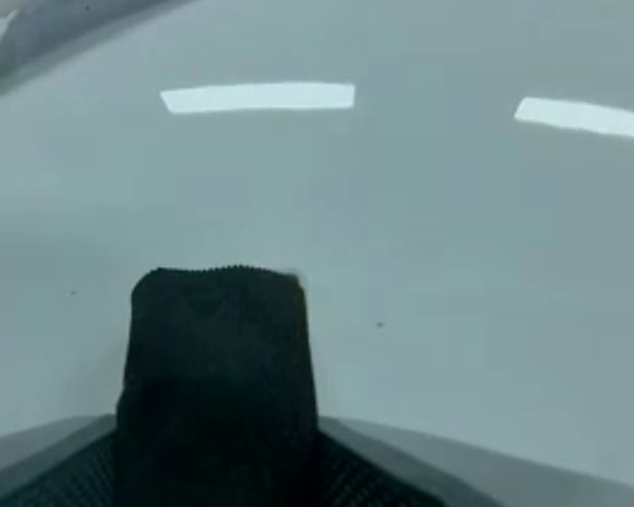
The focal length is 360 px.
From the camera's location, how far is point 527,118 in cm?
16.5

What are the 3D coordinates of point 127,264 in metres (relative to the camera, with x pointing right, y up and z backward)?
(-0.079, -0.005, -0.138)

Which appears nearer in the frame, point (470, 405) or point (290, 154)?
point (470, 405)

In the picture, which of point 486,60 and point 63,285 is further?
point 486,60

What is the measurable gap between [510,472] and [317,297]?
0.313ft

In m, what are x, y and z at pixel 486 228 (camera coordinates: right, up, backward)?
(0.066, 0.009, -0.141)

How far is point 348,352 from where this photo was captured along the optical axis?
0.122m

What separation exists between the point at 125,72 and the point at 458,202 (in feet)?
0.688

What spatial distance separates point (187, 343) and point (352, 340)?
0.059 m

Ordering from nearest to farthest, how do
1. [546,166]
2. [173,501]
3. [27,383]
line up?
[173,501], [27,383], [546,166]

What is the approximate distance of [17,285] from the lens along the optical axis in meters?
0.134

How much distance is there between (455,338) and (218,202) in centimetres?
10.6

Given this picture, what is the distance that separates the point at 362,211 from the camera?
0.146 m

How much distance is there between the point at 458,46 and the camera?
7.43 inches

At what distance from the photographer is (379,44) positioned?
0.192 meters

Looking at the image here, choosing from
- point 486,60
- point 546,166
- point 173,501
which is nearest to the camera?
point 173,501

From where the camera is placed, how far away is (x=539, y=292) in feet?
0.424

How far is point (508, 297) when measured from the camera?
0.129 metres

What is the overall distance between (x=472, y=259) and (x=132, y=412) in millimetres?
124

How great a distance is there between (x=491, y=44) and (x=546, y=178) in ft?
0.307

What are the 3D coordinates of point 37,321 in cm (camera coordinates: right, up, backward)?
(-12.0, -3.2, -12.6)

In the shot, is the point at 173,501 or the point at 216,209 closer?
the point at 173,501

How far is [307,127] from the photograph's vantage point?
166mm
